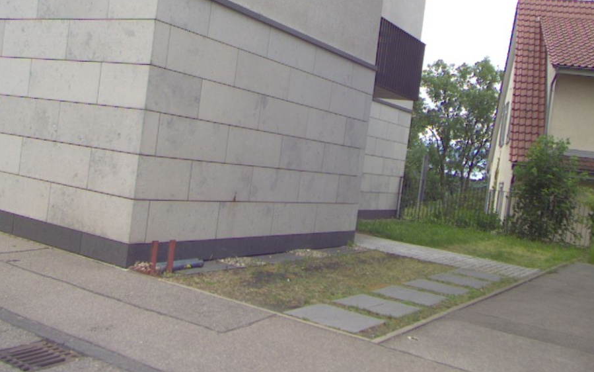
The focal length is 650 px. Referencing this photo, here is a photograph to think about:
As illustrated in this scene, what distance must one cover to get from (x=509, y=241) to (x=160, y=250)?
38.7ft

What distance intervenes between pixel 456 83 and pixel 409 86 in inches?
2199

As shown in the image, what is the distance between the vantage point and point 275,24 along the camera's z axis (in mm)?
9345

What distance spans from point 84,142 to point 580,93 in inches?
718

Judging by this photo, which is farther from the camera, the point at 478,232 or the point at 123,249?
the point at 478,232

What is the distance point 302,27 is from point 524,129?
47.8 feet

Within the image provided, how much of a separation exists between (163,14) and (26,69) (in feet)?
7.80

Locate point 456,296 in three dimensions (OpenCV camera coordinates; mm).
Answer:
(2024, 1347, 8393)

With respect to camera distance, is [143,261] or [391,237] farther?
[391,237]

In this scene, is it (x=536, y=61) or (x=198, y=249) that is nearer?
(x=198, y=249)

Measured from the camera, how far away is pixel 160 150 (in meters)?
7.68

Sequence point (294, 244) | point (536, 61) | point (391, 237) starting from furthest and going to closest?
point (536, 61) → point (391, 237) → point (294, 244)

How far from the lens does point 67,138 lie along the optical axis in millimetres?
8073

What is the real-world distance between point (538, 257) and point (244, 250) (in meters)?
7.88

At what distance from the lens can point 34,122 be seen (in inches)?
331

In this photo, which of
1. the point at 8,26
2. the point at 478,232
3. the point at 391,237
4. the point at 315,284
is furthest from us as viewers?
the point at 478,232

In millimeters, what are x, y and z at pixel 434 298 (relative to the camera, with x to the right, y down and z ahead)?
(1681, 1320, 8118)

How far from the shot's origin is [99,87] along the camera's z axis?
308 inches

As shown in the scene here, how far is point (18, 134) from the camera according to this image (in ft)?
28.2

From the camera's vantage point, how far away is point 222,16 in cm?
833

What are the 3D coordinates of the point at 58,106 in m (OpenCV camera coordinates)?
(-3.04, -0.97, 8.17)

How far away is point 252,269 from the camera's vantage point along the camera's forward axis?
8.41 meters

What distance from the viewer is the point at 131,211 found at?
24.5 feet
